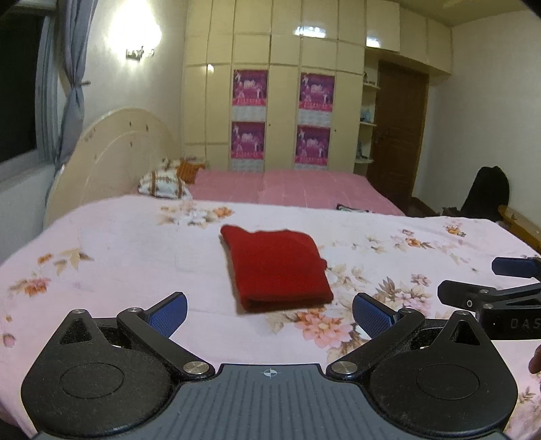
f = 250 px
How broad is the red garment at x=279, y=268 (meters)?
0.180 meters
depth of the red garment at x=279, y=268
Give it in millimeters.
483 millimeters
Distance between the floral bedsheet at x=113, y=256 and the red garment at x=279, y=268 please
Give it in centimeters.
41.0 centimeters
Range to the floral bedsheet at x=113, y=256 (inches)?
21.4 inches
